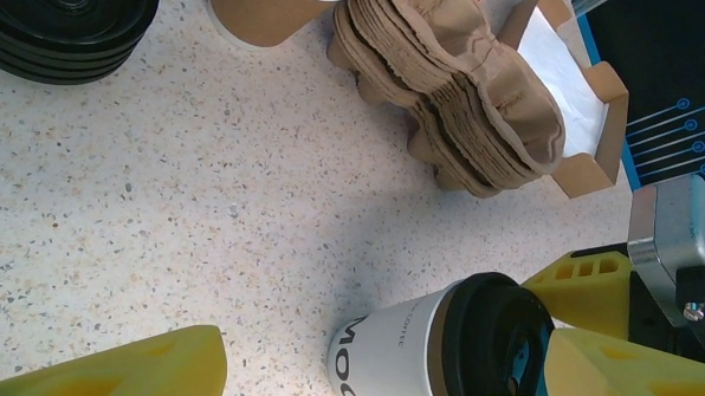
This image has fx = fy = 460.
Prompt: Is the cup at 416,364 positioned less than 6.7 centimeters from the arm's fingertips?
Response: No

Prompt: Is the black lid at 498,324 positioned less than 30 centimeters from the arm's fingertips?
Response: Yes

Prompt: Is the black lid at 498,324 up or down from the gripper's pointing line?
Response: Down

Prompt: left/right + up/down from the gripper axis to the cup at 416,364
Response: Right by 1.6 centimeters, down by 11.4 centimeters

